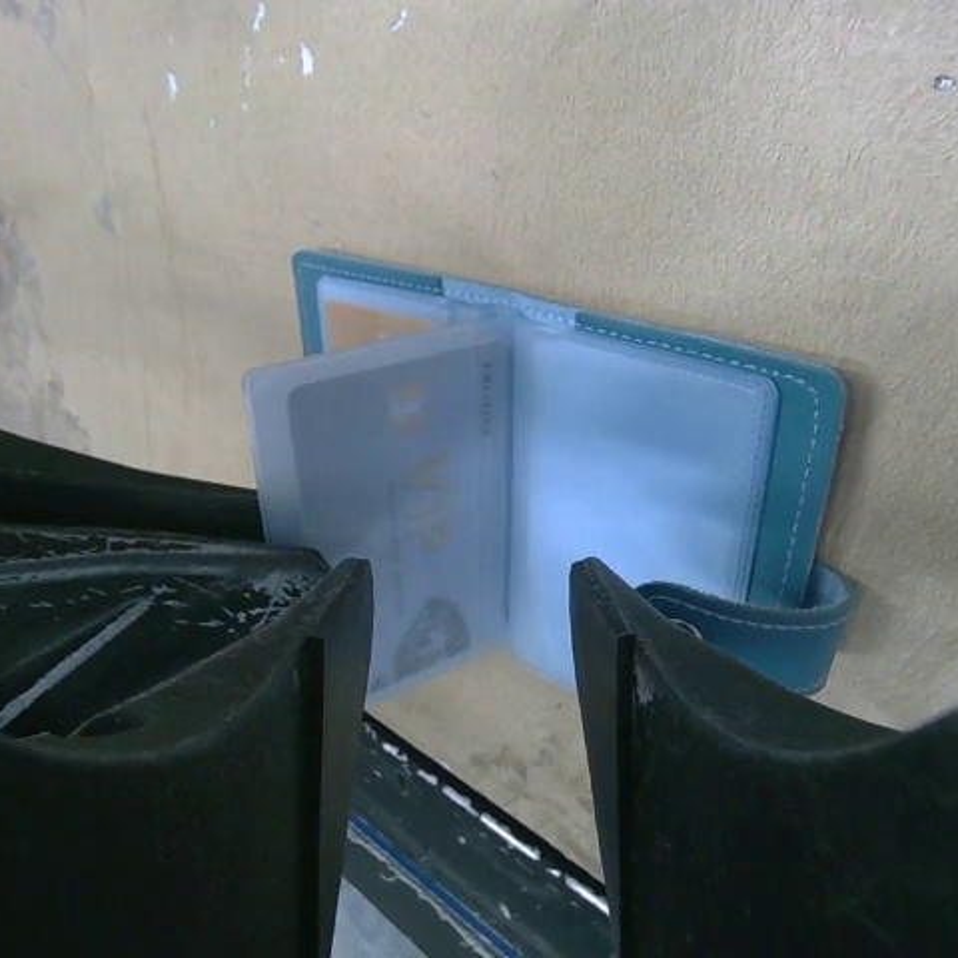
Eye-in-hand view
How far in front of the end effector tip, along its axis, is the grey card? 3.2cm
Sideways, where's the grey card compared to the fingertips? 1.5cm left
